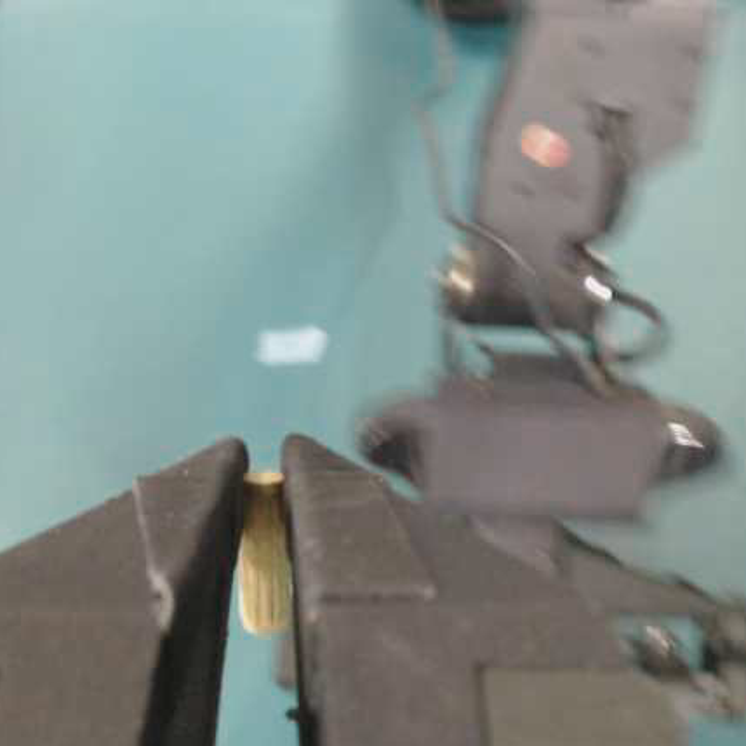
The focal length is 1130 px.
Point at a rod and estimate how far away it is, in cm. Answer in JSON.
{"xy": [261, 564], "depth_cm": 14.4}
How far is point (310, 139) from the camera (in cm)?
60.9
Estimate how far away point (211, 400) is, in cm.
50.8
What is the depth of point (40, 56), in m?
0.668
